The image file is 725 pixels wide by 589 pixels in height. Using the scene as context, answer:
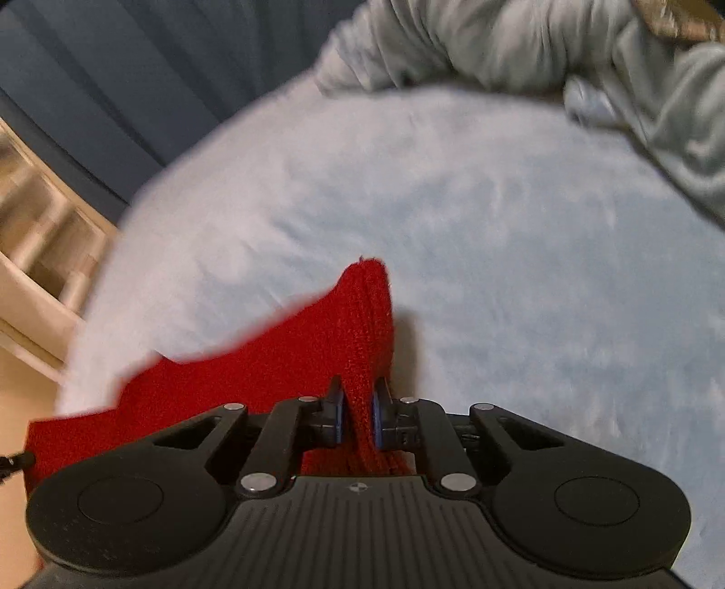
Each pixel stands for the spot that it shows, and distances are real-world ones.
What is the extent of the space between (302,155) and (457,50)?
0.313 meters

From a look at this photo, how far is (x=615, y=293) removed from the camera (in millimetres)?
178

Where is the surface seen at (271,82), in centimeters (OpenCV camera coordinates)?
(-30.5, -76.5, 95.9)

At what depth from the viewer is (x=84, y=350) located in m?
0.592

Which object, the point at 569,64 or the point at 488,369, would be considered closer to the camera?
the point at 488,369

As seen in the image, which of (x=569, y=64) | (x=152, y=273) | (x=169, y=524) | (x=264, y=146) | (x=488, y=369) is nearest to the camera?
(x=169, y=524)

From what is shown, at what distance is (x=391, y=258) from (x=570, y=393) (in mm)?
187

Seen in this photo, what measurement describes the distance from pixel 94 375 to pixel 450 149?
0.693 metres

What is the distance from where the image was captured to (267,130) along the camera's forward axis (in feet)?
2.560

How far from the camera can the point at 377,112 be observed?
1.716 ft

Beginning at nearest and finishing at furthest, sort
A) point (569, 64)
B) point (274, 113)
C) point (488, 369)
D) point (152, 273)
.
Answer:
point (488, 369)
point (569, 64)
point (152, 273)
point (274, 113)

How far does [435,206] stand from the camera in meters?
0.308

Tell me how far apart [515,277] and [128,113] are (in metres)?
1.294

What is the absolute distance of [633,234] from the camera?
18.9 cm

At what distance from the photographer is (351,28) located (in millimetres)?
555

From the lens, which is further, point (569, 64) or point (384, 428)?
point (569, 64)

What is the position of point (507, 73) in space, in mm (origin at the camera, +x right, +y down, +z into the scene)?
(191, -298, 331)

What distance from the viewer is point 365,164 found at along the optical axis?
419 millimetres

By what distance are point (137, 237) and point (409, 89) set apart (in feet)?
2.743

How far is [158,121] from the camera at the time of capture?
0.916m

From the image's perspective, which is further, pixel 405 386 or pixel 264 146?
pixel 264 146

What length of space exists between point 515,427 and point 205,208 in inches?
27.87

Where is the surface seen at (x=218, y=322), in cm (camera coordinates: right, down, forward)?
(-16.1, 2.1, 36.4)
